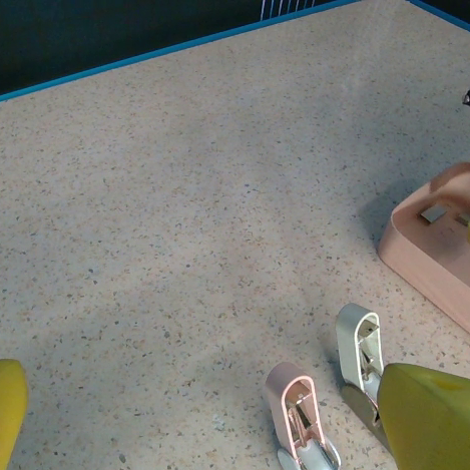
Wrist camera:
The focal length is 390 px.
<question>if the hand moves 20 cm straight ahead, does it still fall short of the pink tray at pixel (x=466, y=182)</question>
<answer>Yep.</answer>
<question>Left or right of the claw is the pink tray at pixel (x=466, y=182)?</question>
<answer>Right.</answer>
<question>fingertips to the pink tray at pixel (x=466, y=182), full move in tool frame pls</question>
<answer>24.6 cm right, 4.3 cm down, 28.2 cm forward.</answer>
